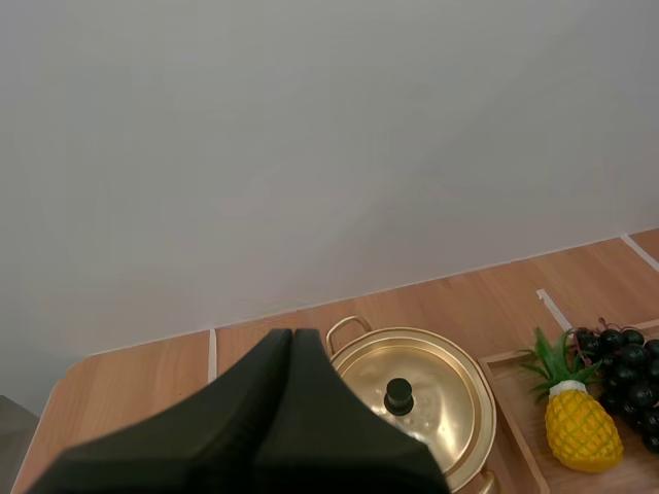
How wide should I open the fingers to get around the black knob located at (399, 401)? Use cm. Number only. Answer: 2.4
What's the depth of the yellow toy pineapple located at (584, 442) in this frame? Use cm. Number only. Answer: 33.7
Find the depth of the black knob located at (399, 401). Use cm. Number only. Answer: 35.2
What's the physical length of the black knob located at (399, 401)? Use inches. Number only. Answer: 1.3
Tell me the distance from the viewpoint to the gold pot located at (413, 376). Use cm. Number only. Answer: 39.1
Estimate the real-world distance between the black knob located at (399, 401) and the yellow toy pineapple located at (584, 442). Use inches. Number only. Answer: 6.2
